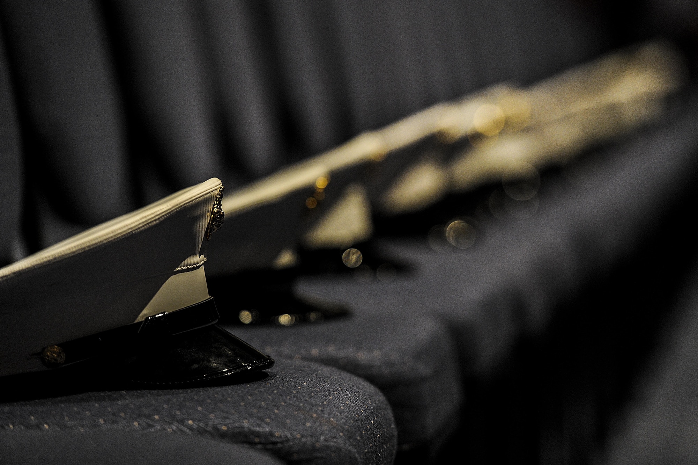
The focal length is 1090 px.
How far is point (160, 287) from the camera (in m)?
0.791
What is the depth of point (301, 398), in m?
0.772
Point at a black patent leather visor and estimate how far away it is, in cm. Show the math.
Location: (166, 350)
Edge pixels: (34, 354), (270, 358)
Apparent size = √((270 - 34)² + (358 - 354)²) = 236 px
True size ≈ 16.9 cm
Depth = focal length × true size / apparent size = 1090 × 16.9 / 236 = 78.1 cm
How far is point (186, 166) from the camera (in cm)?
113.2
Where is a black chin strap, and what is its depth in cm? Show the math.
Location: (130, 336)
Edge pixels: (41, 361), (217, 311)
Apparent size = √((217 - 41)² + (361 - 311)²) = 183 px
True size ≈ 13.1 cm
Depth = focal length × true size / apparent size = 1090 × 13.1 / 183 = 78.0 cm
